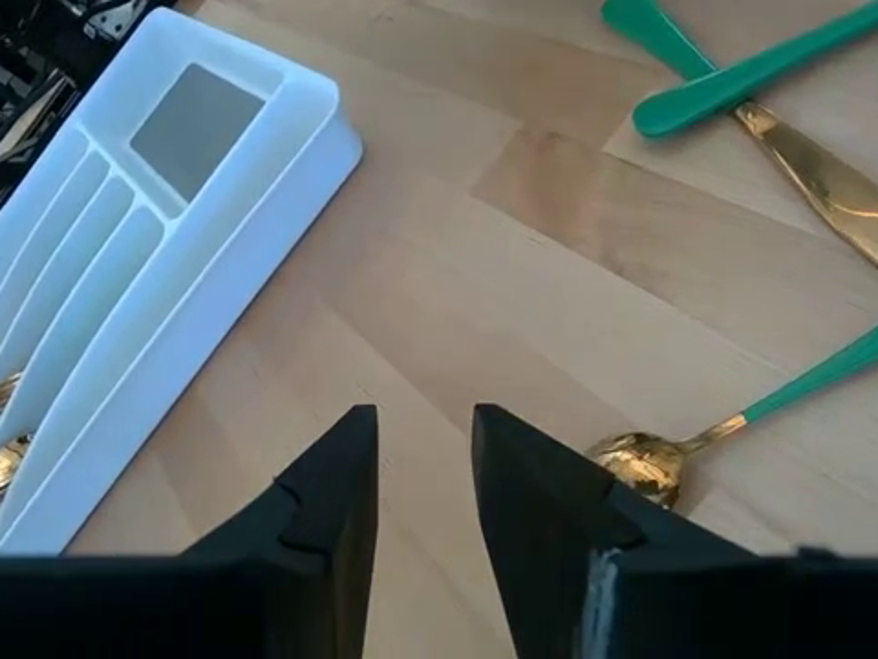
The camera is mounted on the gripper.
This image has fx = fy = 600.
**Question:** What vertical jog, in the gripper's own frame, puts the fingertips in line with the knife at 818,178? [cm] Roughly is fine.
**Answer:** 3 cm up

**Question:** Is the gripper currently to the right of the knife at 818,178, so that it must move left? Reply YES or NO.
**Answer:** NO

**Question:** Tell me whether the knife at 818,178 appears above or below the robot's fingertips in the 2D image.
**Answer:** above

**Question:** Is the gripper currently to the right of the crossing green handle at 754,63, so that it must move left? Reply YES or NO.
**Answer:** NO

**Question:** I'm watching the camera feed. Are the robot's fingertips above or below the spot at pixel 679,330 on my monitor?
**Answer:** below

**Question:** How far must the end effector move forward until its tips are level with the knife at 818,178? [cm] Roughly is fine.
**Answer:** 13 cm

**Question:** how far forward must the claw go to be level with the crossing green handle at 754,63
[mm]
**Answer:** 172 mm

